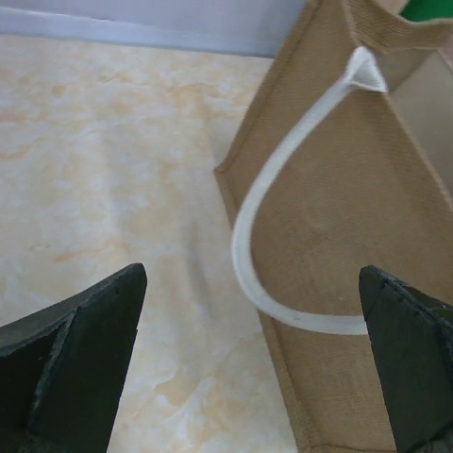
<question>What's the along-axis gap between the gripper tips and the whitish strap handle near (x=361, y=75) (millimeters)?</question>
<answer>roughly 133 mm</answer>
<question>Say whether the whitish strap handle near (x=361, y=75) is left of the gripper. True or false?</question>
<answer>false</answer>
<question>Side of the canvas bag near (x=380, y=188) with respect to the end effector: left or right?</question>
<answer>right</answer>
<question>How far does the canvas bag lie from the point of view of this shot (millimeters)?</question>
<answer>roughly 238 mm</answer>
